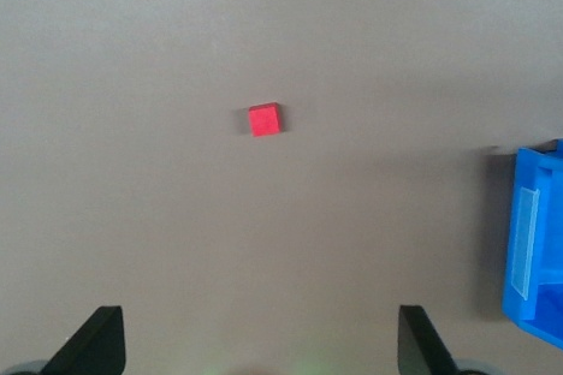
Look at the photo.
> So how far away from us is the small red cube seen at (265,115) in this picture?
59.1 centimetres.
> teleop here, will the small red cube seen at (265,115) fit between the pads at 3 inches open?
Yes.
